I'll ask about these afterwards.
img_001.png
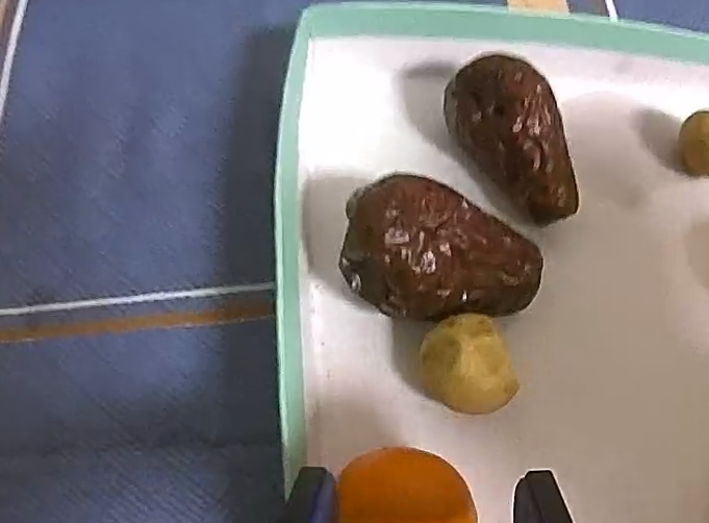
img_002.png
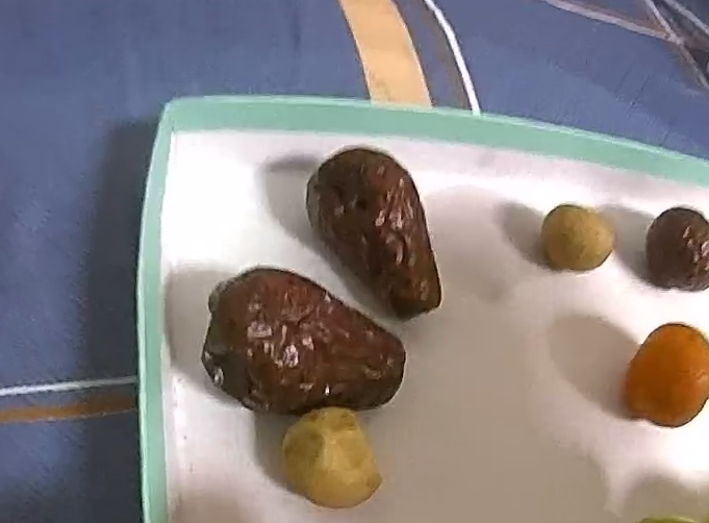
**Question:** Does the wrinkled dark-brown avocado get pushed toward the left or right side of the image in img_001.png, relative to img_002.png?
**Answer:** Right.

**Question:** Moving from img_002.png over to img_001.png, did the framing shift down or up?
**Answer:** Down.

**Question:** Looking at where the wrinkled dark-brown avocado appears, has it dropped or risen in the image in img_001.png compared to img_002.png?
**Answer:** Risen.

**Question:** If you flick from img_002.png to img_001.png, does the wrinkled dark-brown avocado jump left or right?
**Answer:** Right.

